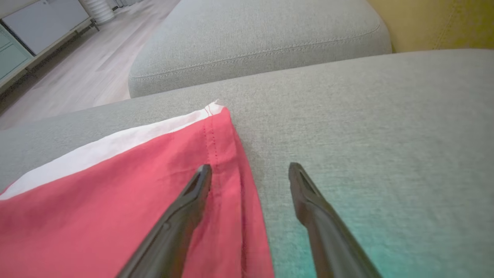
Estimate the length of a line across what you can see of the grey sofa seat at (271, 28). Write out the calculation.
True size ~ 49.1 cm
Endpoints: (141, 51), (375, 11)
Size in pixels = sqrt((375 - 141)**2 + (51 - 11)**2) = 237 px
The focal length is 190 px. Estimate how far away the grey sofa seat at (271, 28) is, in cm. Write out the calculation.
Distance = focal length * true size / size in pixels = 190 * 49.1 / 237 = 39.4 cm
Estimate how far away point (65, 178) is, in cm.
12.8
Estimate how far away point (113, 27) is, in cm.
217.2
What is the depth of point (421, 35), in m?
0.298
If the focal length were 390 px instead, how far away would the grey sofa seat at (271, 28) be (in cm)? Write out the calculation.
Distance = focal length * true size / size in pixels = 390 * 49.1 / 237 = 80.8 cm
